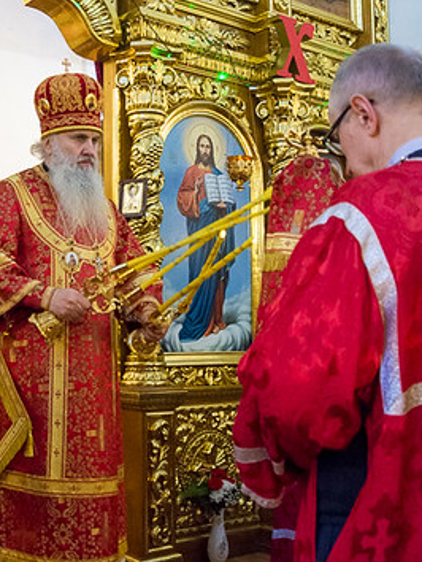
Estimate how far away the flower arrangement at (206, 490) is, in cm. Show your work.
Endpoints: (180, 501), (226, 471)
Physical size ≈ 33.6 cm
Size in pixels = √((226 − 180)² + (501 − 471)²) = 55 px
Focal length ≈ 780 px
Depth = focal length × physical size / size in pixels = 780 × 33.6 / 55 = 476.5 cm
